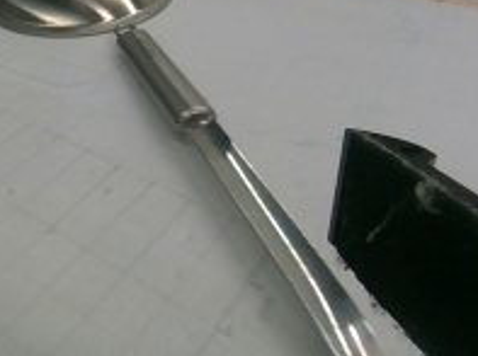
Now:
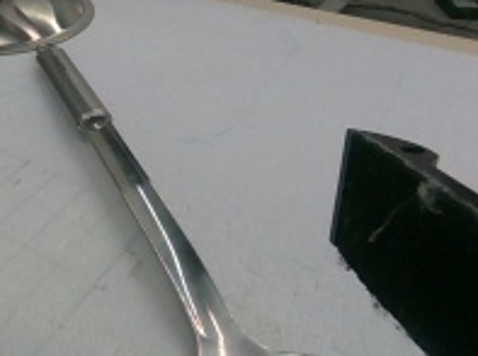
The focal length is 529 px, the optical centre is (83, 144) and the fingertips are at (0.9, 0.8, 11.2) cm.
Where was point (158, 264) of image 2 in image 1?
[297, 305]
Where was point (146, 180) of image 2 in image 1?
[269, 195]
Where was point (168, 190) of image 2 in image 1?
[293, 207]
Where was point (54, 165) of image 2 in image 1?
[150, 171]
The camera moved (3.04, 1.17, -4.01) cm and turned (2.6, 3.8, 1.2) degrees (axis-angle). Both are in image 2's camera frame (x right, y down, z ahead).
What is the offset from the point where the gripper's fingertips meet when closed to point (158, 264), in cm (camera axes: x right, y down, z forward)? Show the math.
In image 1: (297, 305)
Lens distortion: small
Without the rotation = (297, 305) rotated by (-2.6, -3.8, -1.2) degrees = (263, 323)
Parallax in x = 263 - 158 = 105 px
Pixels from centre = 263 - 83 = 180 px
Depth = (focal length * move right - pixels from centre * move ahead) / parallax = (529 * 3.04 - 180 * (-4.01)) / 105 = (1608.16 - (-721.8)) / 105 = 2329.96 / 105 = 22.2 cm
Right of the camera = (x - centre x) * depth / focal length = (158 - 83) * 22.2 / 529 = 3.1 cm
Down from the camera = (y - centre y) * depth / focal length = (264 - 144) * 22.2 / 529 = 5.0 cm
From the fingertips = (right, down, depth) - fingertips = (3.1, 5.0, 22.2) - (0.9, 0.8, 11.2) = (2.2, 4.2, 11.0) cm
Would closing now pinch that exact spot? no
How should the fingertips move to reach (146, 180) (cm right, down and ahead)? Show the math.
In image 1: (269, 195)
Lens distortion: small
Without the rotation = (269, 195) rotated by (-2.6, -3.8, -1.2) degrees = (233, 215)
Parallax in x = 233 - 146 = 87 px
Pixels from centre = 233 - 83 = 150 px
Depth = (focal length * move right - pixels from centre * move ahead) / parallax = (529 * 3.04 - 150 * (-4.01)) / 87 = (1608.16 - (-601.5)) / 87 = 2209.66 / 87 = 25.4 cm
Right of the camera = (x - centre x) * depth / focal length = (146 - 83) * 25.4 / 529 = 3.0 cm
Down from the camera = (y - centre y) * depth / focal length = (180 - 144) * 25.4 / 529 = 1.7 cm
From the fingertips = (right, down, depth) - fingertips = (3.0, 1.7, 25.4) - (0.9, 0.8, 11.2) = (2.1, 0.9, 14.2) cm
Would closing now pinch that exact spot? no
